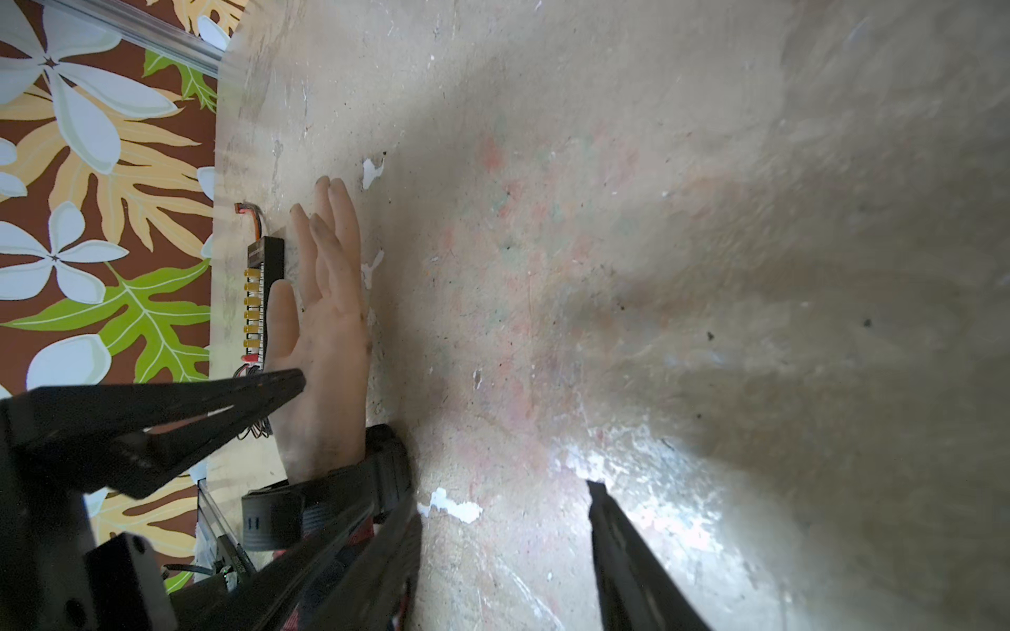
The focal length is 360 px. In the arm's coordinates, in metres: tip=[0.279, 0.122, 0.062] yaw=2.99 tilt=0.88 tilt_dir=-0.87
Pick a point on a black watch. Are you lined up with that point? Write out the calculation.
Black watch: pixel (285, 511)
Where the gripper would land, going straight down: (599, 465)
Gap right in the image ≈ -0.127 m
Gap up in the image ≈ -0.032 m
Image right, in the arm's axes = (cos(yaw), sin(yaw)) = (cos(2.99), sin(2.99)) = (-0.989, 0.151)
Image up, in the arm's axes = (-sin(yaw), cos(yaw)) = (-0.151, -0.989)
Move = gap right · image right + gap up · image up = -0.127 · (-0.989, 0.151) + (-0.032) · (-0.151, -0.989) = (0.130, 0.012) m
Goal = tip + move = (0.279, 0.122) + (0.130, 0.012) = (0.409, 0.134) m
Length of the move = √(0.130² + 0.012²) = 0.131 m
Lined up (within 0.02 m)? 0.131 ≥ 0.02, so no
